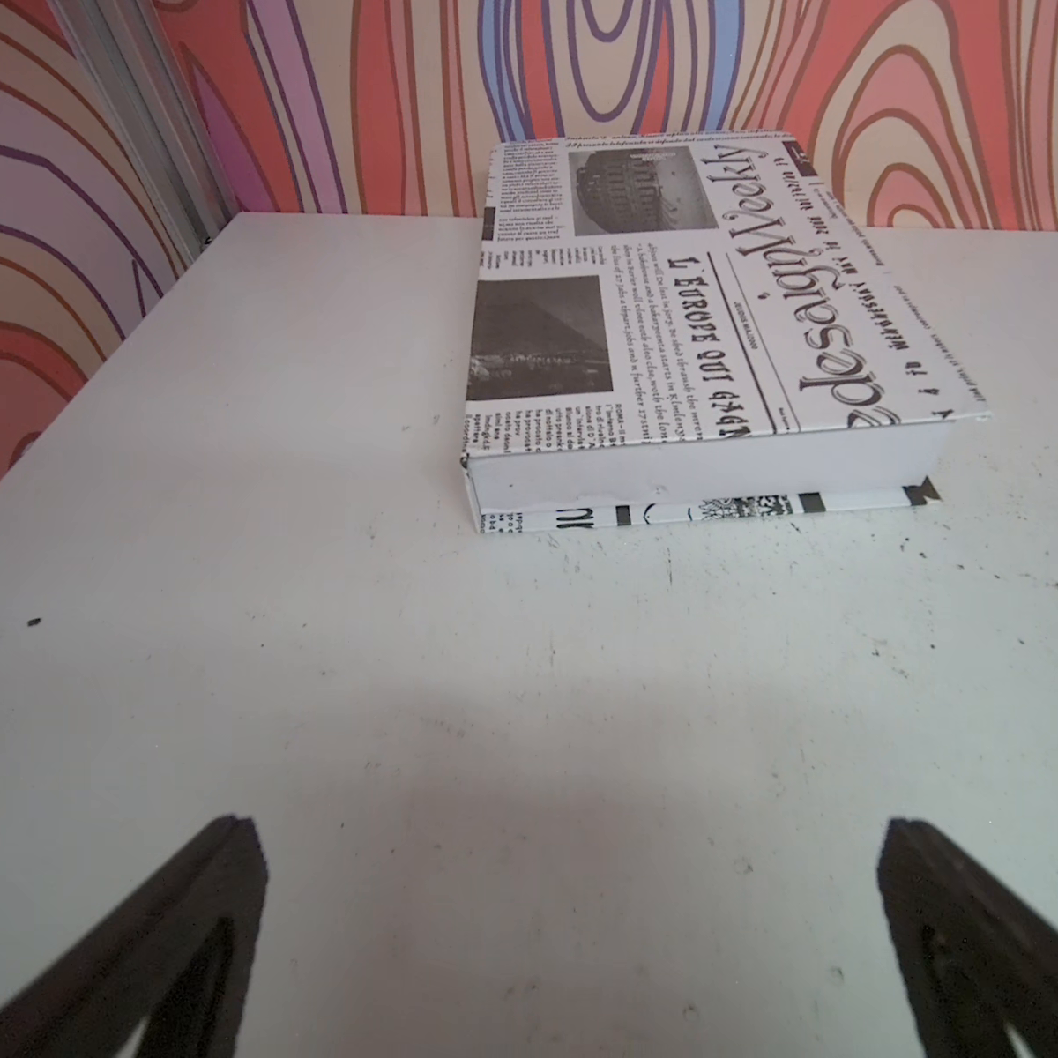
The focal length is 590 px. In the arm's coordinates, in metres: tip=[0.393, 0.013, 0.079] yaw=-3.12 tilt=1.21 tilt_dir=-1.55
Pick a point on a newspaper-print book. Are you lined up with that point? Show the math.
Newspaper-print book: at (707, 354)
Where the gripper would land if lowered straight down: (603, 940)
Error right in the picture ≈ 0.040 m
Error up in the picture ≈ 0.164 m
Picture right, in the arm's axes = (cos(yaw), sin(yaw)) = (cos(-3.12), sin(-3.12)) = (-1.000, -0.022)
Picture up, in the arm's axes = (-sin(yaw), cos(yaw)) = (0.022, -1.000)
Move = error right * picture right + error up * picture up = 0.040 * (-1.000, -0.022) + 0.164 * (0.022, -1.000) = (-0.036, -0.165) m
New position = tip + move = (0.393, 0.013) + (-0.036, -0.165) = (0.357, -0.152) m
Length of the move = sqrt((-0.036)^2 + (-0.165)^2) = 0.169 m
Lined up (within 0.02 m)? 0.169 >= 0.02, so no
